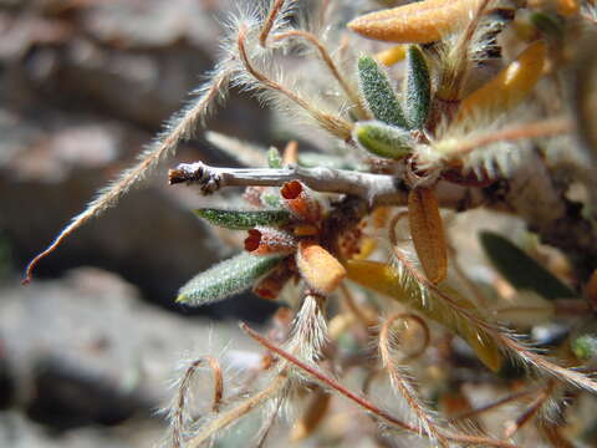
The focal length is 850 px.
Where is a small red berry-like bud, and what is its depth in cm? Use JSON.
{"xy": [300, 202], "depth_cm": 7.7}
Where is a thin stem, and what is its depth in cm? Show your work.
Position in the image: (323, 184)
Edge pixels: (169, 172), (483, 197)
Size in the image = sqrt((483 - 169)**2 + (197 - 172)**2) = 315 px
Actual size ~ 2.9 cm
Depth = focal length * actual size / size in the image = 850 * 2.9 / 315 = 7.8 cm
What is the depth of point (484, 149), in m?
0.065
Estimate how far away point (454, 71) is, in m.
0.076
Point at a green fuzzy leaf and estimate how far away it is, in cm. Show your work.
Position in the image: (225, 279)
Edge pixels: (177, 300), (281, 256)
Size in the image = sqrt((281 - 177)**2 + (300 - 256)**2) = 113 px
Actual size ~ 1.1 cm
Depth = focal length * actual size / size in the image = 850 * 1.1 / 113 = 8.3 cm
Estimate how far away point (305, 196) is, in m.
0.076
